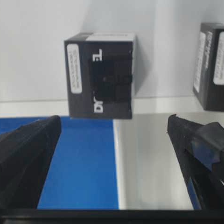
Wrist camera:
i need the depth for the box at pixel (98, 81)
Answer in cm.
about 21.6 centimetres

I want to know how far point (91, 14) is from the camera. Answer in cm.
about 25.0 centimetres

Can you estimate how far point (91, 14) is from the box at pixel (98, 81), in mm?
about 68 millimetres

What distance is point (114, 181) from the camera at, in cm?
about 40.2 centimetres

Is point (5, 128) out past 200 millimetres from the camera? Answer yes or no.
yes

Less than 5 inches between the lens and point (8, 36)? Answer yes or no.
no

